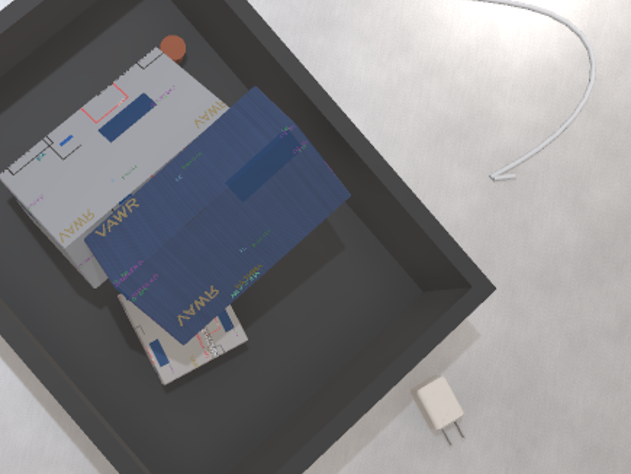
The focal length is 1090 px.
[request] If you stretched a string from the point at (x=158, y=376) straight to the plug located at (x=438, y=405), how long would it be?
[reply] Around 9.2 in.
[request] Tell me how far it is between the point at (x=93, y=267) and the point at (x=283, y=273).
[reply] Around 7.0 in.
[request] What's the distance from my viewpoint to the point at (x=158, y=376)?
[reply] Around 35.0 in.
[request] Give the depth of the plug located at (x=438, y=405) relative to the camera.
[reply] Around 36.7 in.
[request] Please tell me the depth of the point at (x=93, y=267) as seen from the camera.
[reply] Around 32.4 in.
